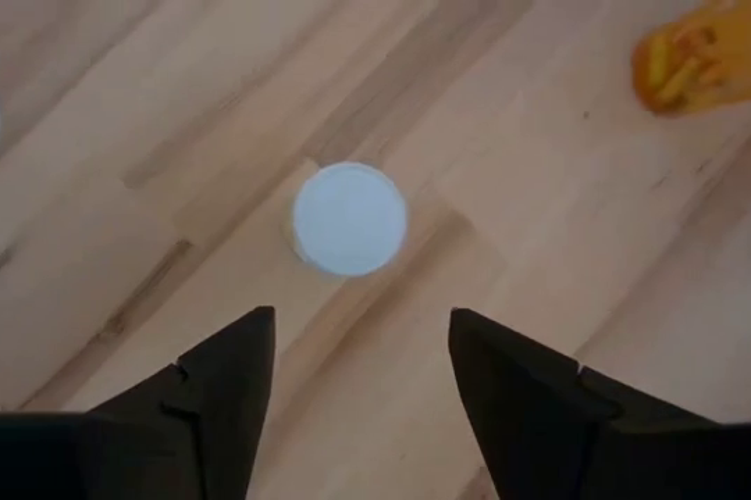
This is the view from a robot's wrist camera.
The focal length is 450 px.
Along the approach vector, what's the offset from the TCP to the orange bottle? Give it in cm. 7.9 centimetres ahead.
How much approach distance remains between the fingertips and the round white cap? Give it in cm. Still 0.7 centimetres.
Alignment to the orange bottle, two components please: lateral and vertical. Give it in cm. 12.5 centimetres to the right and 6.7 centimetres up, then it's aligned.
